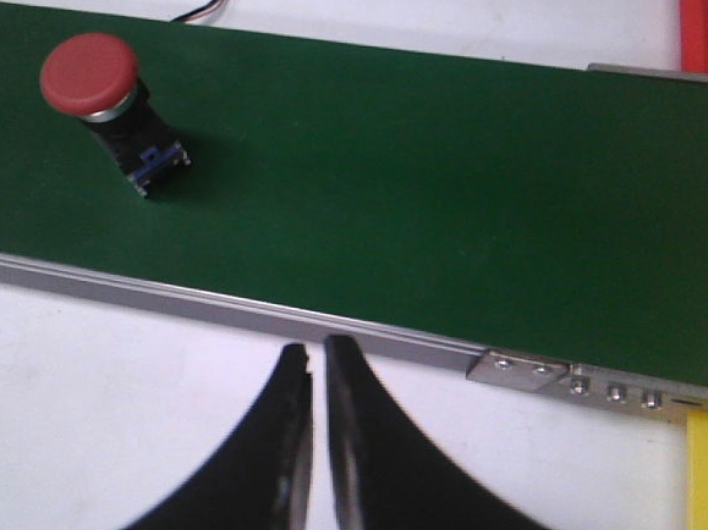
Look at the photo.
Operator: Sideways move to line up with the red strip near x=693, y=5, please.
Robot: From here, 21.9 centimeters right.
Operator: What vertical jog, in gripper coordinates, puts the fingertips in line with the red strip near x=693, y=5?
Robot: Shift 6.6 centimeters up.
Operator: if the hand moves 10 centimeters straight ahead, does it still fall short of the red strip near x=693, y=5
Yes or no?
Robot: yes
